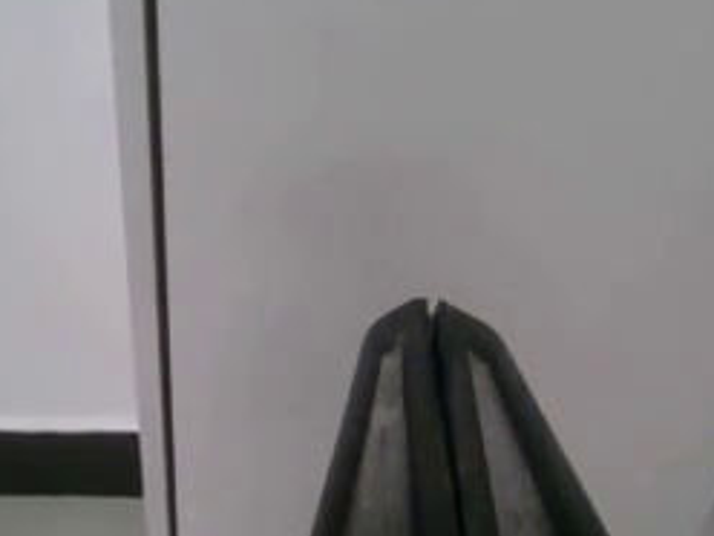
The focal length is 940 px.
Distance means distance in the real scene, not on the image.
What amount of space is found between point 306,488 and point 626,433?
0.123 m

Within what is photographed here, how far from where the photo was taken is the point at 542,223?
0.290 metres

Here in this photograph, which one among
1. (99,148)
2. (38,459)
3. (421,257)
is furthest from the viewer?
(38,459)

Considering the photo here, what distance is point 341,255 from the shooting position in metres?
0.287

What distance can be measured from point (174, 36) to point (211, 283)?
3.03 inches

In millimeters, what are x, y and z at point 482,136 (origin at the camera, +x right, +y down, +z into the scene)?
(35, -36, 269)

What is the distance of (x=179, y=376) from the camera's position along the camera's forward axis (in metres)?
0.306

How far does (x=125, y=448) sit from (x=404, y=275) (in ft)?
1.536

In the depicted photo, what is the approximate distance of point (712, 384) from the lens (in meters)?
0.342

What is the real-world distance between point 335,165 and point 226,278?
0.049 m

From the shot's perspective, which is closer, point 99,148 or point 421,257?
point 421,257

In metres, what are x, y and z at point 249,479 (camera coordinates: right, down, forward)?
(-0.040, 0.078, 0.342)

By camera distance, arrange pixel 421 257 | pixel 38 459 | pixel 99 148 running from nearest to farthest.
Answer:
pixel 421 257
pixel 99 148
pixel 38 459

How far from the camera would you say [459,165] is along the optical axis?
0.899 ft

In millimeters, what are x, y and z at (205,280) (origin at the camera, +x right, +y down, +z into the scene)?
(-45, 4, 285)

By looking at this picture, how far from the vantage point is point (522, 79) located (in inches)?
10.24

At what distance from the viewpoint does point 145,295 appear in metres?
0.283

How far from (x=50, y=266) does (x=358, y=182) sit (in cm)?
39.4

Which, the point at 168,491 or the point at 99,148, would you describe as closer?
the point at 168,491

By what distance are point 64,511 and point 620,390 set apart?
0.520 metres

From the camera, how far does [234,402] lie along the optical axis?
0.317m

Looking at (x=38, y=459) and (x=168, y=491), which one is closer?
(x=168, y=491)

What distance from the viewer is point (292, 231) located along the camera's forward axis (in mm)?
280
